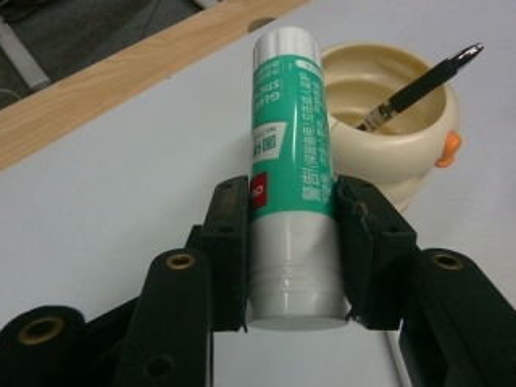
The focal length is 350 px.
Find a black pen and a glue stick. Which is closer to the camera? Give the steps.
Black pen: at (449, 68), depth ≈ 19.2 cm
Glue stick: at (295, 300), depth ≈ 8.2 cm
Comparison: 8.2 < 19.2
Closer to the camera: glue stick
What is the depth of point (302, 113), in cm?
9.6
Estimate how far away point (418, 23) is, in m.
0.40
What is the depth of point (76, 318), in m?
0.06
